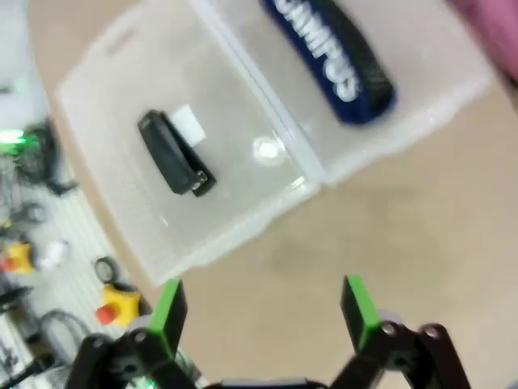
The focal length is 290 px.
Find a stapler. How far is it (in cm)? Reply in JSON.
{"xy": [174, 155], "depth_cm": 30.8}
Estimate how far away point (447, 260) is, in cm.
31.0
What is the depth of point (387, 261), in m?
0.33
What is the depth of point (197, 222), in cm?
36.6
